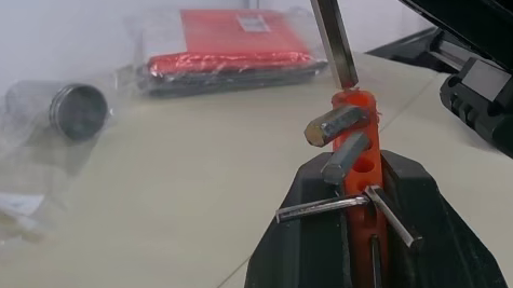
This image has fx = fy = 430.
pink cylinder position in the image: Not in view.
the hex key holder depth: 3 inches.
